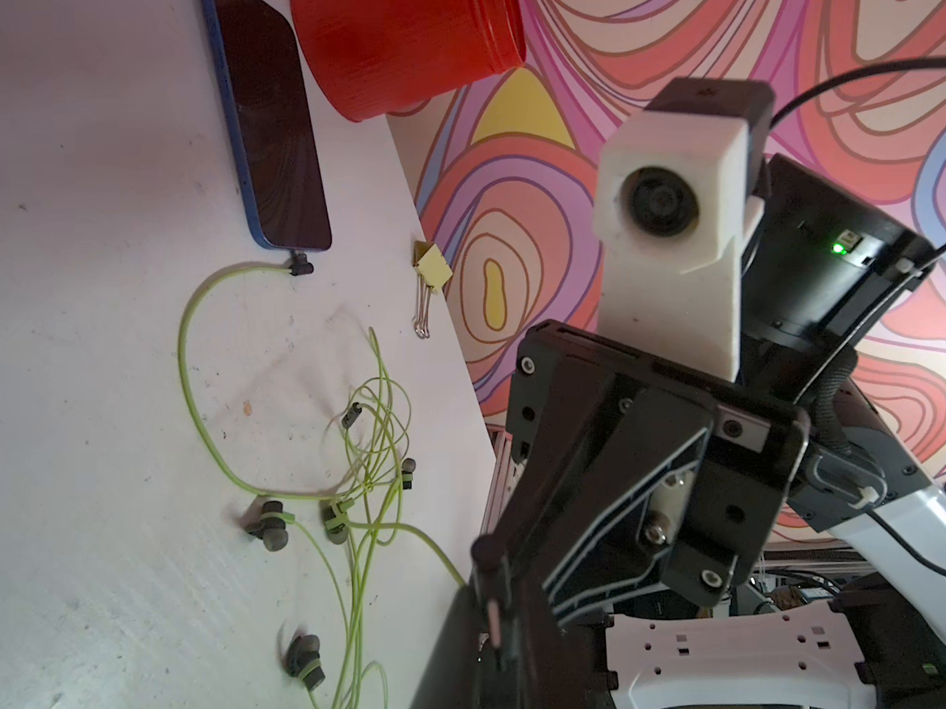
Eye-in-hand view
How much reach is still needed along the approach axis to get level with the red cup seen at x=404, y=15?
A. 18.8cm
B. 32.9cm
B
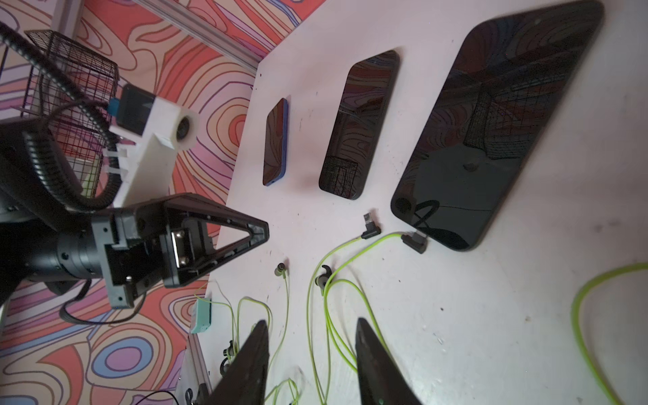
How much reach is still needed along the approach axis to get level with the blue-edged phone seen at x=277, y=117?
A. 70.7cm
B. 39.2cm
B
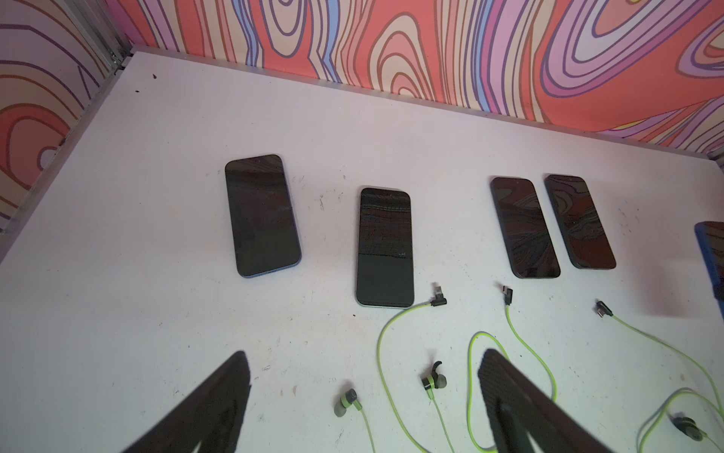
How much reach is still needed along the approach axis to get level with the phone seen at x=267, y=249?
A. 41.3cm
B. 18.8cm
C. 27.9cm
B
